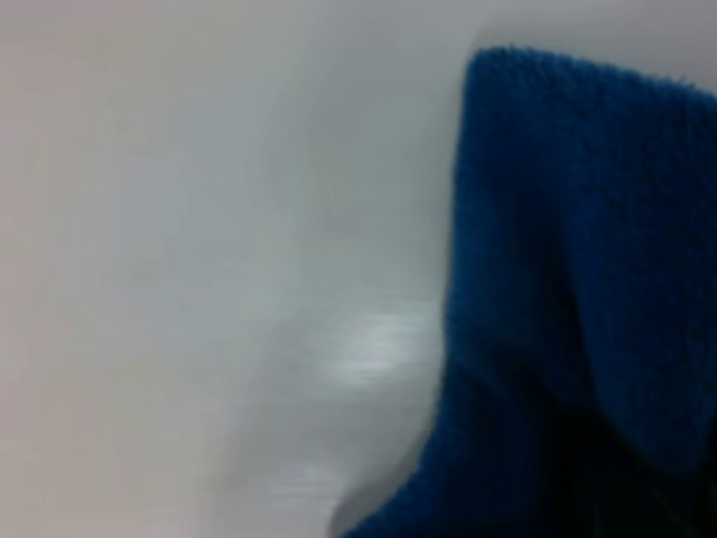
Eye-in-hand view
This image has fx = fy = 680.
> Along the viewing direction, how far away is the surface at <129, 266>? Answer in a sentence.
From where the picture was taken, the surface at <129, 266> is about 4.9 inches away.
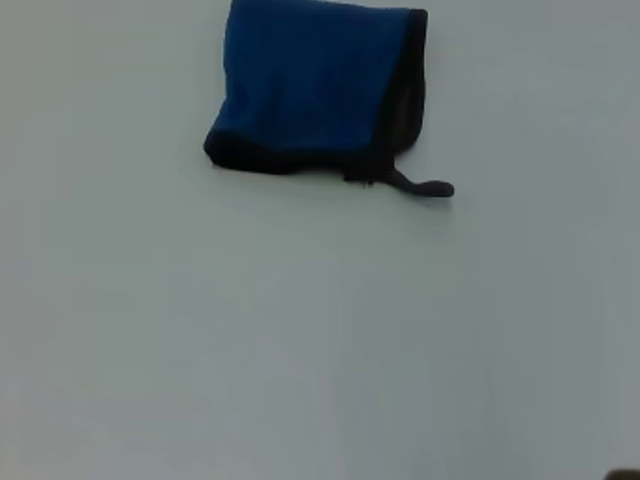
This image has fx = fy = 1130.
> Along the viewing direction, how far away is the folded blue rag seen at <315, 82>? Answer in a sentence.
From where the picture was taken, the folded blue rag seen at <315, 82> is about 23.2 inches away.
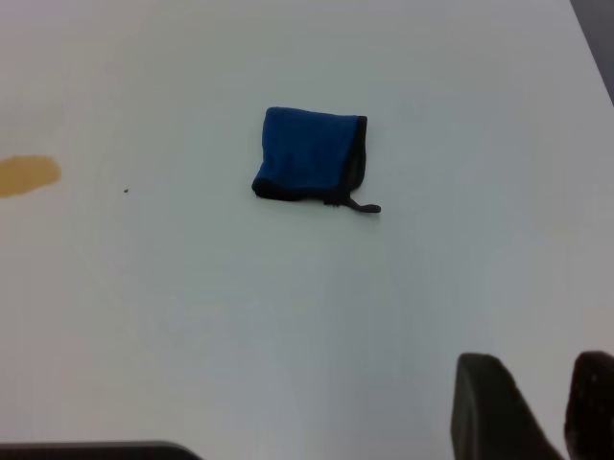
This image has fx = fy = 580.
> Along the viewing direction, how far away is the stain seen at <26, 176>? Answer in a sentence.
From where the picture was taken, the stain seen at <26, 176> is about 23.3 inches away.
